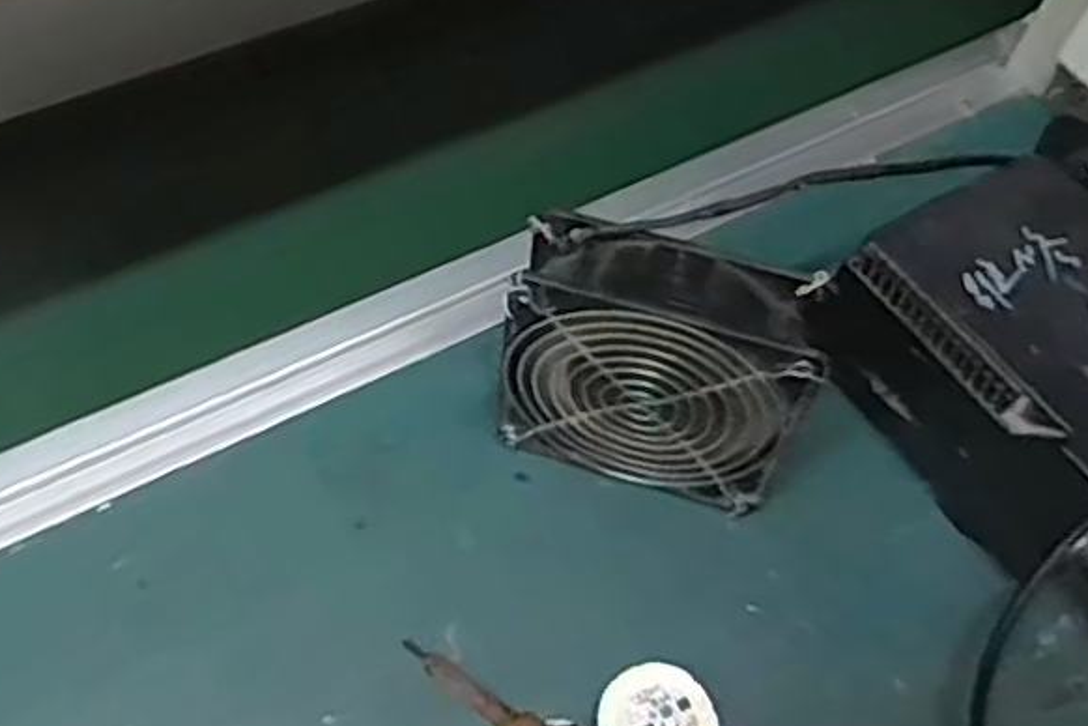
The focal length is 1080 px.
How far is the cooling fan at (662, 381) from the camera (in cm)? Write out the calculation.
Endpoints: (507, 301), (819, 391)
Actual span ≈ 13.4 cm
Span in the image = √((819 − 507)² + (391 − 301)²) = 325 px
Depth = focal length × actual span / span in the image = 1080 × 13.4 / 325 = 44.5 cm
